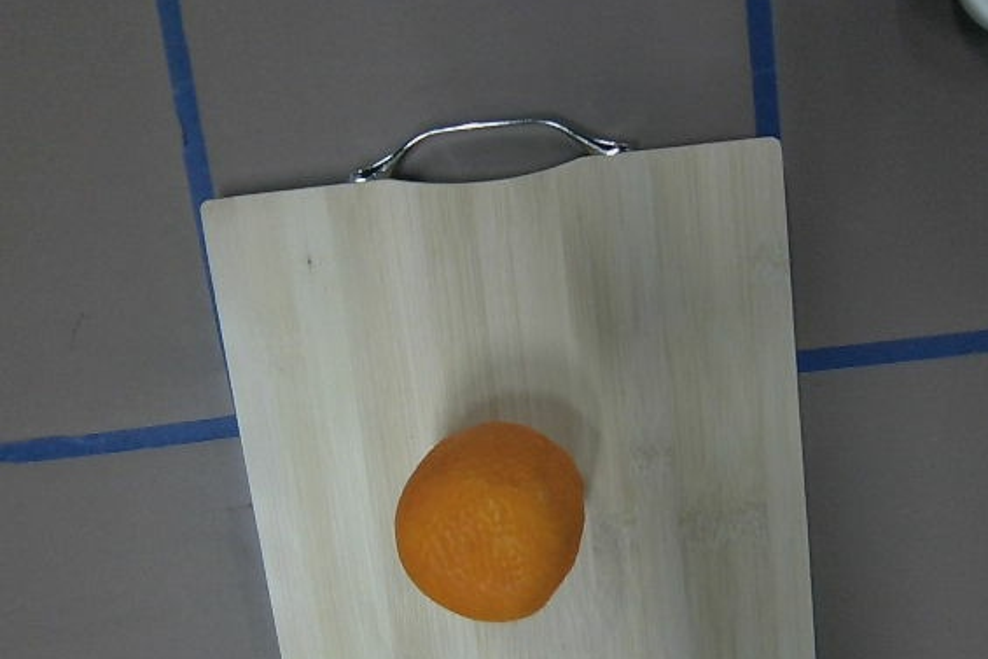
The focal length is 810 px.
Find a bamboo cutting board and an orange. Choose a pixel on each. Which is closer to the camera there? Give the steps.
Bamboo cutting board: at (597, 301), depth ~ 34.2 cm
Orange: at (492, 504), depth ~ 28.5 cm
Comparison: 28.5 < 34.2
Answer: orange
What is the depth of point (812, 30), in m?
0.326
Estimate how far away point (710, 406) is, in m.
0.349
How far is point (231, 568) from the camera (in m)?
0.378
